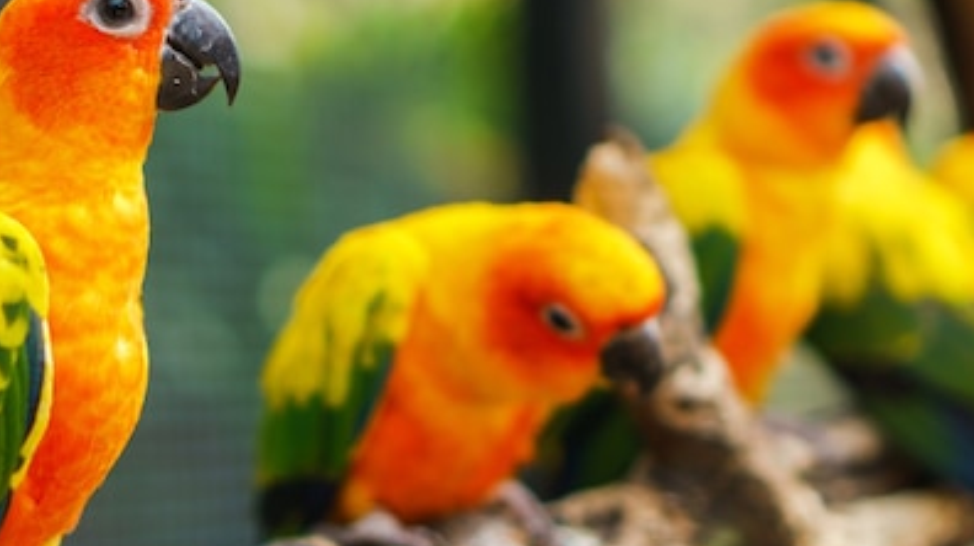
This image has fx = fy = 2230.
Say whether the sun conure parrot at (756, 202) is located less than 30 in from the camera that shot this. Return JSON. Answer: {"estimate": true}
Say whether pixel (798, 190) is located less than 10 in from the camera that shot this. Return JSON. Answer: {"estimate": false}
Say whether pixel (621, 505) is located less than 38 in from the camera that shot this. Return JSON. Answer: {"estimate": true}
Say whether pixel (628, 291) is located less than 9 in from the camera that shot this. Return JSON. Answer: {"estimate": false}
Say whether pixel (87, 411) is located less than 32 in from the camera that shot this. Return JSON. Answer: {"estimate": true}
